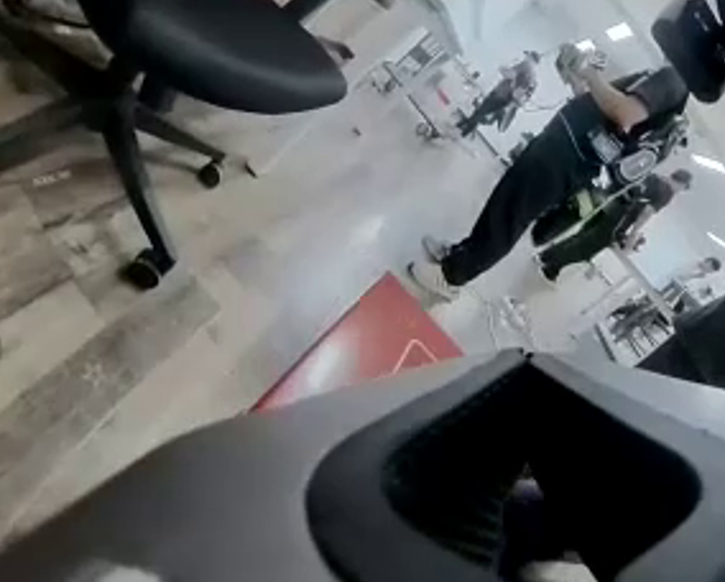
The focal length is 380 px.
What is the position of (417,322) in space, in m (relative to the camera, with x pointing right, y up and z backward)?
(0.035, -0.022, -0.266)

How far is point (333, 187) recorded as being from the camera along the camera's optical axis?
5.102 feet

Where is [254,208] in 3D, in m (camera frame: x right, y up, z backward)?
(-0.311, 0.220, -1.136)

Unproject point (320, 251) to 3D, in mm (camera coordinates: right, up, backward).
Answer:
(-131, 119, -1257)

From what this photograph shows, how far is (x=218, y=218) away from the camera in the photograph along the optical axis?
1006mm

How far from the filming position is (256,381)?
839 millimetres

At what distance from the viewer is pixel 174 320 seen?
2.562 ft

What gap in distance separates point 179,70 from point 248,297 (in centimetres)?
59.9

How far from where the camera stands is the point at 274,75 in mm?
539

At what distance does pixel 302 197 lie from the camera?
4.453 ft

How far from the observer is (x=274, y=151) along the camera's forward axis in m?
1.160

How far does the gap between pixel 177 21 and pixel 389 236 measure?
135.0 cm

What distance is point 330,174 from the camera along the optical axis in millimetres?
1607

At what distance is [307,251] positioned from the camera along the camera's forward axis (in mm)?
1211
